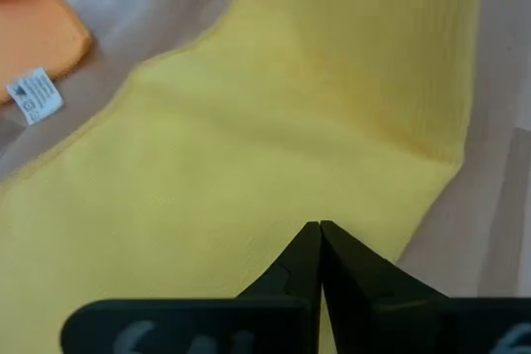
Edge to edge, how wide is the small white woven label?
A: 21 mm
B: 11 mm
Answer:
A
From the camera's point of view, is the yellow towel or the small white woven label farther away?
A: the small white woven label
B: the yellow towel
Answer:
A
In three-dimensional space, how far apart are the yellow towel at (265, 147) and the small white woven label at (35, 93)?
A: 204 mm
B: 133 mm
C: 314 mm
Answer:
B
